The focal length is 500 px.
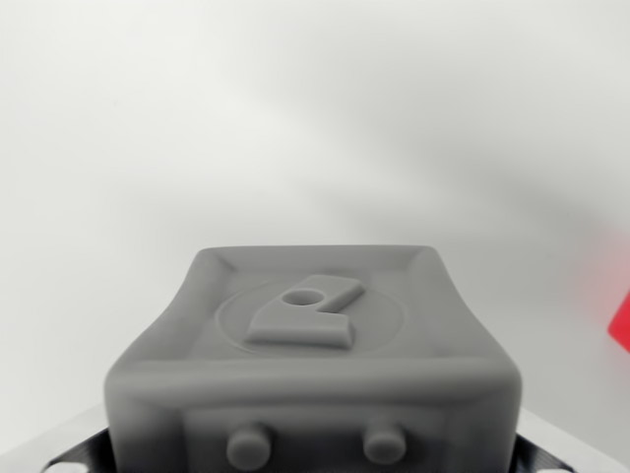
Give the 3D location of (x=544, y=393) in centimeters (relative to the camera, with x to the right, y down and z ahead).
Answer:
(11.0, 7.7, 24.9)

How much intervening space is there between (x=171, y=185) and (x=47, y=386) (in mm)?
123

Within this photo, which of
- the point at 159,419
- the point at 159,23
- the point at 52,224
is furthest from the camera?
the point at 52,224

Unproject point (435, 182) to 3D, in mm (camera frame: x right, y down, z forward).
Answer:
(50, -24, 220)

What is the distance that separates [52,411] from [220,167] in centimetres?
15.4

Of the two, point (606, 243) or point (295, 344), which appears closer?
point (295, 344)

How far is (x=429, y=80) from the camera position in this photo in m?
0.21

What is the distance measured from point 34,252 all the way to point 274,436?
0.20 metres

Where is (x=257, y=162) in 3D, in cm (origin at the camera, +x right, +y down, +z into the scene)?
(-2.9, -3.3, 21.8)

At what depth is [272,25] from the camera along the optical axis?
0.20m

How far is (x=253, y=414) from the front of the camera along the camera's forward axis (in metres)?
0.07

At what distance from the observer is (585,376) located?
9.68 inches

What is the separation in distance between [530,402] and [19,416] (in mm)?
258

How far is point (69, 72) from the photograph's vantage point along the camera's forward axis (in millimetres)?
209

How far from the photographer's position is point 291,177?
0.22m

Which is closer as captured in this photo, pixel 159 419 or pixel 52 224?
pixel 159 419

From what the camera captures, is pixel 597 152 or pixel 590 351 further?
pixel 590 351

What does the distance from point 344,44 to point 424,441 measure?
170 mm

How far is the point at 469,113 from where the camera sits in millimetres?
212

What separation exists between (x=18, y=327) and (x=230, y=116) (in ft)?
0.48

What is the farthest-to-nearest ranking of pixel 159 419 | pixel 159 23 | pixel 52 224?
pixel 52 224
pixel 159 23
pixel 159 419

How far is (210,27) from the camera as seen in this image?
204 millimetres

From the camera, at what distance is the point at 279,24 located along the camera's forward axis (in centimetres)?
20.3
